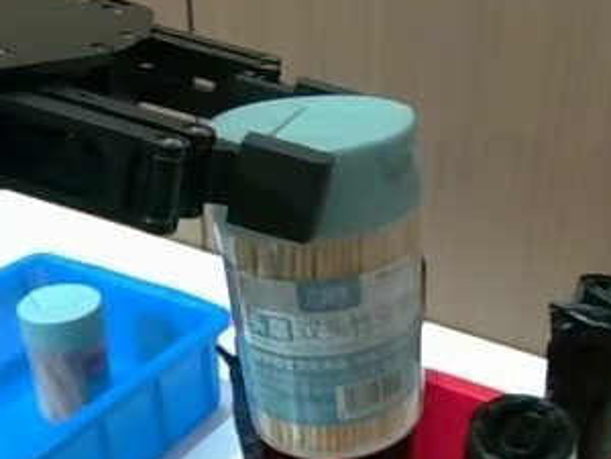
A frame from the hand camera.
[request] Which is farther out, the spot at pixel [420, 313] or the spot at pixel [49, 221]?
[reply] The spot at pixel [49, 221]
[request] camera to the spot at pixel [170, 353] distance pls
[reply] 500 mm
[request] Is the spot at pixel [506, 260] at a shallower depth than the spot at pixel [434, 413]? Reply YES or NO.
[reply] NO
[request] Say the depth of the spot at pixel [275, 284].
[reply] 181 mm
